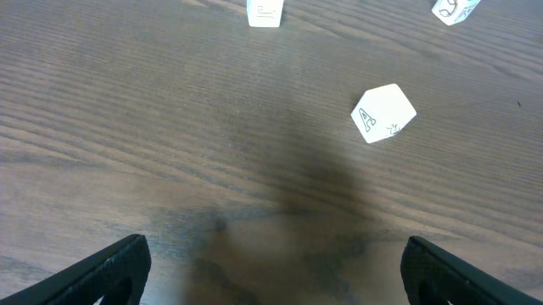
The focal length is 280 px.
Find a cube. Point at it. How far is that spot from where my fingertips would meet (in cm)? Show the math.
Where the fingertips would meet: at (270, 250), depth ≈ 9.5 cm
Cube: at (383, 113), depth ≈ 19.5 cm
Ahead = object depth - fingertip depth = 19.5 - 9.5 = 10.0 cm
Right of the fingertips ≈ 7.9 cm
Down from the fingertips ≈ -6.2 cm
Total distance = √(ahead² + right² + down²) = √(10.0² + 7.9² + (-6.2)²) = 14.2 cm
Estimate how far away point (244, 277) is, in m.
0.162
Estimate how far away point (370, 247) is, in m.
0.180
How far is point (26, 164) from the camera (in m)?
0.175
